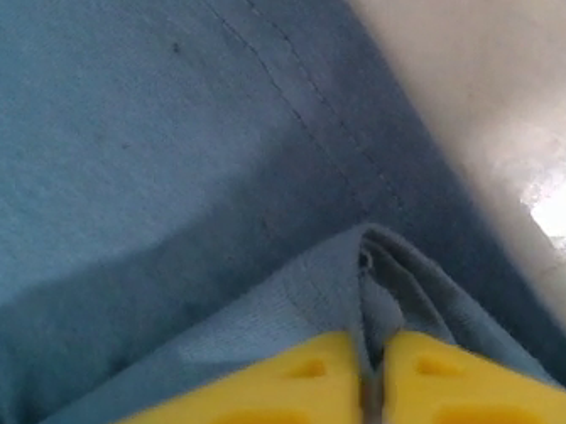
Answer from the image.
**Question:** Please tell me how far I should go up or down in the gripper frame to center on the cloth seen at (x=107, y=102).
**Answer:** 0.021 meters up

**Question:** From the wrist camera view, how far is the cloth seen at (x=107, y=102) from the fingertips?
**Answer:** About 0.068 meters

